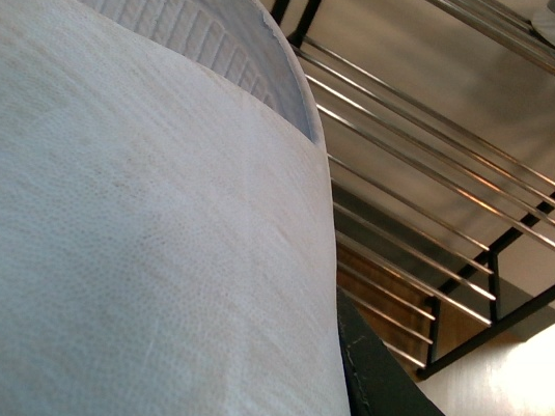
Query: The surface at x=313, y=18 and the surface at x=80, y=48: which is further from the camera?
A. the surface at x=313, y=18
B. the surface at x=80, y=48
Result: A
Query: I'd like the distance from the camera to the surface at x=199, y=387.
A. 5.5cm
B. 3.0cm
C. 9.8cm
Result: A
Query: does the surface at x=163, y=103 exceed 14cm in distance from the camera
A. Yes
B. No
Result: B
Query: Estimate the distance that separates the surface at x=199, y=387 and the surface at x=163, y=103.
A. 2.9cm
B. 8.6cm
C. 4.2cm
D. 6.0cm
Result: C
Query: Tell me the distance from the camera to the surface at x=176, y=94.
A. 6.5cm
B. 4.1cm
C. 10.3cm
D. 2.6cm
Result: A
Query: What's the camera's distance to the surface at x=275, y=380?
A. 6.2cm
B. 3.0cm
Result: A
Query: Give me the direct distance from the surface at x=80, y=48 to the surface at x=437, y=415.
A. 7.7cm
B. 11.7cm
Result: A
